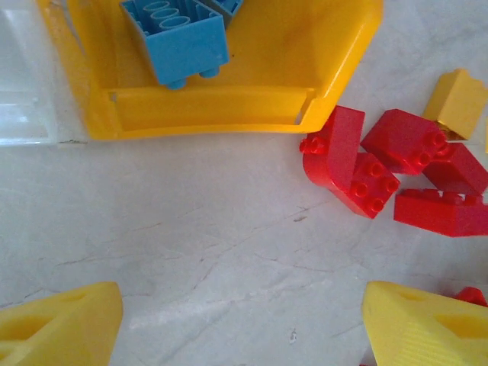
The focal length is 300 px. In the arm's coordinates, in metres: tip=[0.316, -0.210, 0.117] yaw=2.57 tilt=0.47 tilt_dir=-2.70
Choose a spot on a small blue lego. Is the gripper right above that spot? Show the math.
Small blue lego: pixel (178, 34)
Going straight down, the gripper lands at: (200, 231)
Error right in the image ~ -0.016 m
Error up in the image ~ 0.091 m
Image right, in the arm's axes = (cos(yaw), sin(yaw)) = (cos(2.57), sin(2.57)) = (-0.841, 0.541)
Image up, in the arm's axes = (-sin(yaw), cos(yaw)) = (-0.541, -0.841)
Move = error right * image right + error up * image up = -0.016 * (-0.841, 0.541) + 0.091 * (-0.541, -0.841) = (-0.036, -0.085) m
New position = tip + move = (0.316, -0.210) + (-0.036, -0.085) = (0.280, -0.295) m
Distance to move = sqrt((-0.036)**2 + (-0.085)**2) = 0.092 m
Lined up (within 0.02 m)? 0.092 >= 0.02, so no
